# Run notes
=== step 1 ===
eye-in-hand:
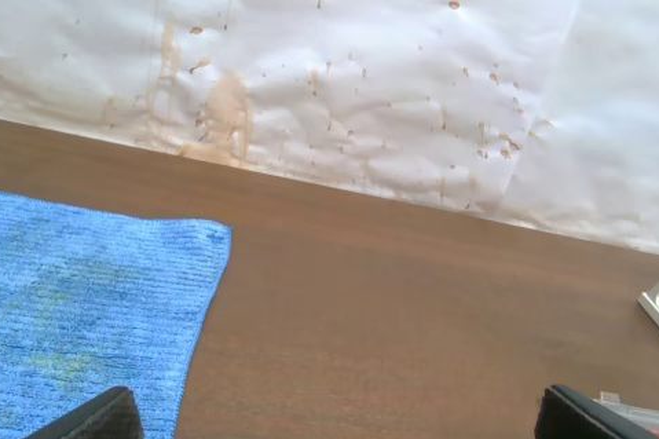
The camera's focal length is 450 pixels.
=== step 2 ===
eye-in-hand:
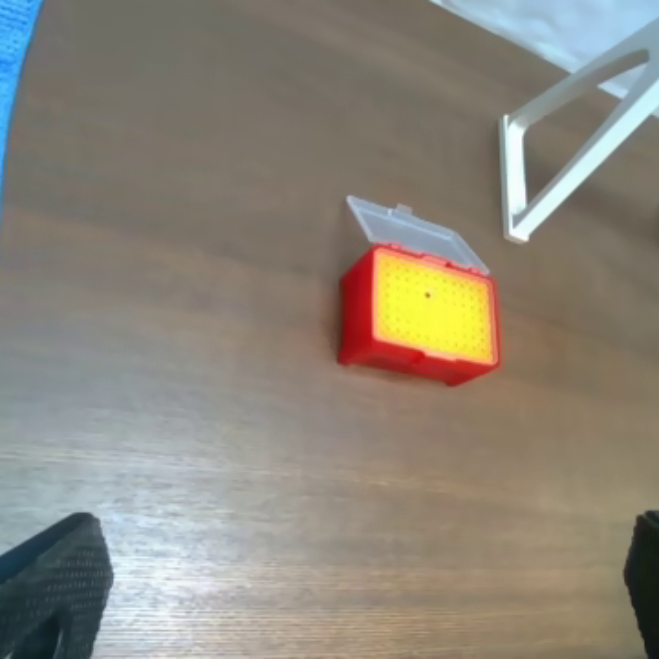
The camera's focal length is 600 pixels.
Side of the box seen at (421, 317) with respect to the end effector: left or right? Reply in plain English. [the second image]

It's right for the box seen at (421, 317).

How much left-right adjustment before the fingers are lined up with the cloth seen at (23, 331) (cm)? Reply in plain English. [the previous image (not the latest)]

Approximately 21.8 cm to the left.

